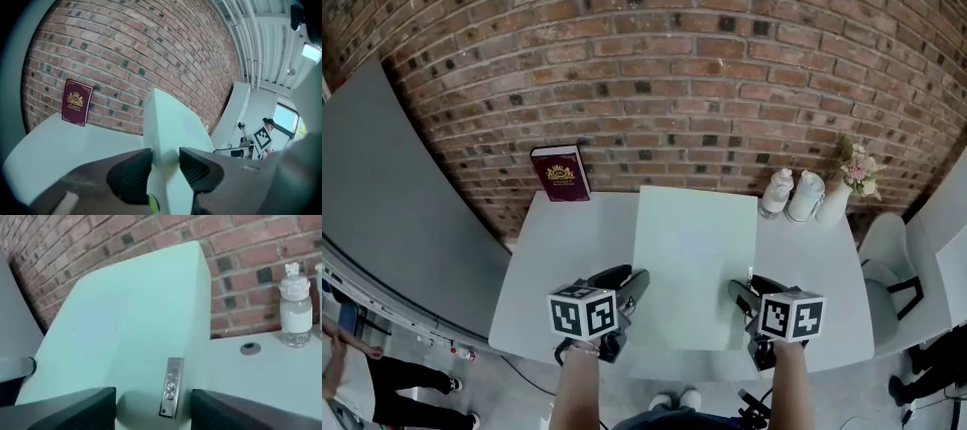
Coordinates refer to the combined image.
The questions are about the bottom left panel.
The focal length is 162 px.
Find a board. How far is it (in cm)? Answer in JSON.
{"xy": [129, 318], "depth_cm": 12.6}
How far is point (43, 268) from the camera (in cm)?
72.9
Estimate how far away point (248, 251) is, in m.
0.379
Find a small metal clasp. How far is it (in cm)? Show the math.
Position in the image: (173, 389)
Edge pixels: (167, 418), (176, 358)
Size in the image = √((176 − 167)² + (418 − 358)²) = 61 px
True size ≈ 3.5 cm
Depth = focal length × true size / size in the image = 162 × 3.5 / 61 = 9.3 cm
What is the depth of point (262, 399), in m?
0.264
